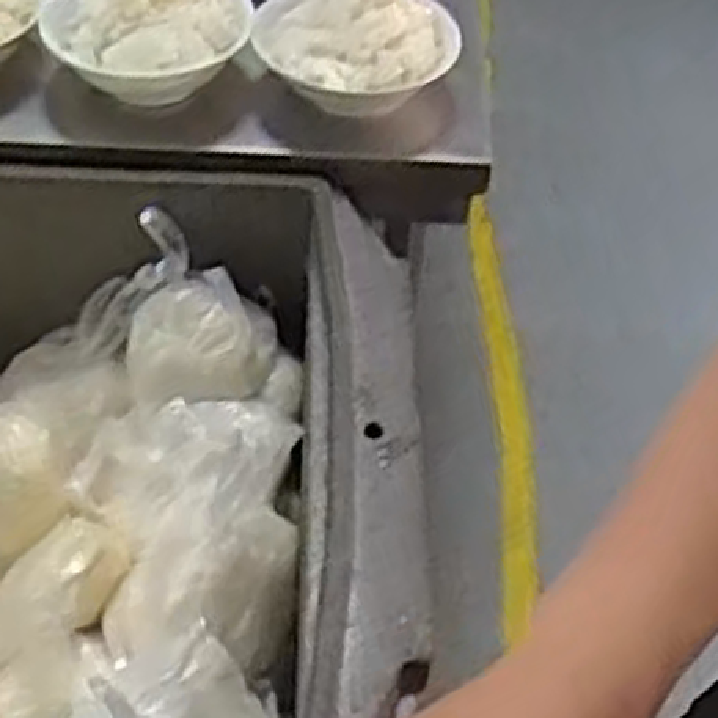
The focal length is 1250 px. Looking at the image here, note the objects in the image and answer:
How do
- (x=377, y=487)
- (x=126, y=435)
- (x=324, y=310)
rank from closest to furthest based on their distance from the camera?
(x=377, y=487)
(x=324, y=310)
(x=126, y=435)

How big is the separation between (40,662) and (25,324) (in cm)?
36.3

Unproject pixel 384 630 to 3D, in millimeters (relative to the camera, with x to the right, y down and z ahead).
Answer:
(15, 159, 731)

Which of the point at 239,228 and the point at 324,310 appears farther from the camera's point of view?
the point at 239,228

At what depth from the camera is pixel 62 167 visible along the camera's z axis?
1.00 metres

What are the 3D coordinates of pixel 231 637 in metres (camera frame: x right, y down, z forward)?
(-0.089, 0.195, 0.867)

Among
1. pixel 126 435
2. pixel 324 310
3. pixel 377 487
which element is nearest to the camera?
pixel 377 487

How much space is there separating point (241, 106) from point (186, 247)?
0.15 m

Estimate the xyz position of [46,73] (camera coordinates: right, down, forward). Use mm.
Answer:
(-266, -243, 1065)

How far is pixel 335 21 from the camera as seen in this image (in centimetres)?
104.2

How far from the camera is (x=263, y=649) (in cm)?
88.5

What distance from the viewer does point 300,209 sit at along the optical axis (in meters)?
1.04

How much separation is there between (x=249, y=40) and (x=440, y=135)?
176 millimetres

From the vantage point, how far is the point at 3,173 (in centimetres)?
101.1

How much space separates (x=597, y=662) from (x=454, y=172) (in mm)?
644

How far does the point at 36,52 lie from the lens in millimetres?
1046

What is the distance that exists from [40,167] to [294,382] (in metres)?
0.27

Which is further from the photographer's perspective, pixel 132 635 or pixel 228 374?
pixel 228 374

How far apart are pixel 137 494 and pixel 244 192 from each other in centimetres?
25.7

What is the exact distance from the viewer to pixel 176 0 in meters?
1.04

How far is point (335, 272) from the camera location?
95.9 centimetres

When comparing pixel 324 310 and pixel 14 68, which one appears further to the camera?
pixel 14 68

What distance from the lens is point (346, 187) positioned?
40.42 inches
